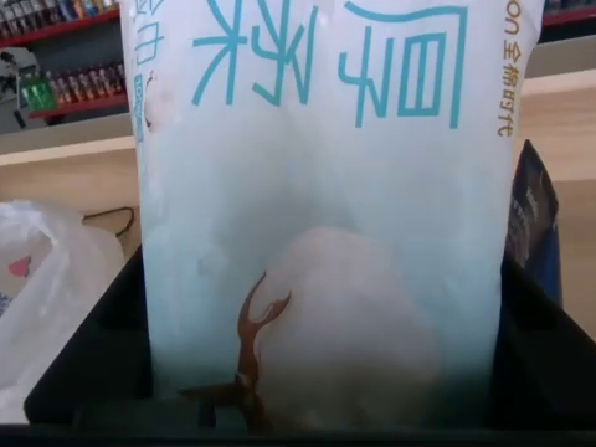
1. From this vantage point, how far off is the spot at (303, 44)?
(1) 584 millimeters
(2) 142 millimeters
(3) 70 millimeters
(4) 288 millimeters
3
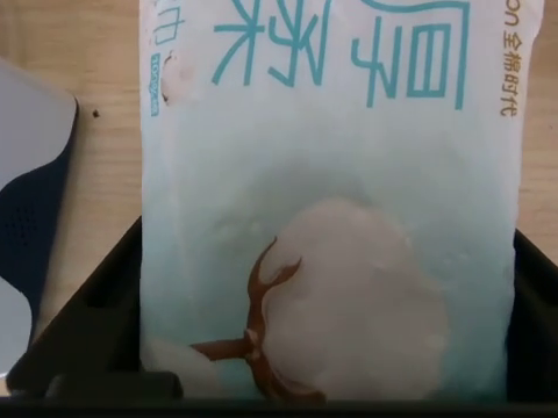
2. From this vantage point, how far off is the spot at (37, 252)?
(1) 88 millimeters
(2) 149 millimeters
2
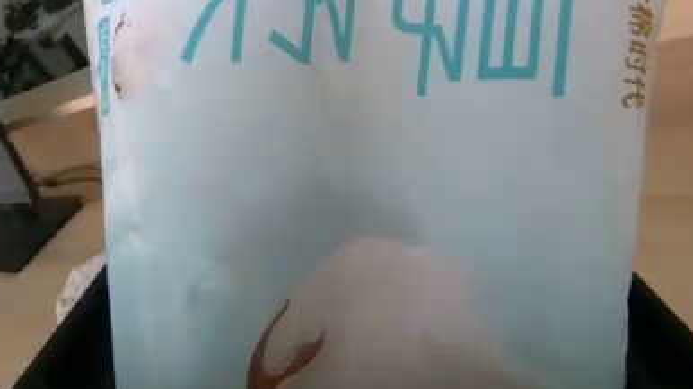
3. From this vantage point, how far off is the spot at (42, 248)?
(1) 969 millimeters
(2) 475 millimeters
1
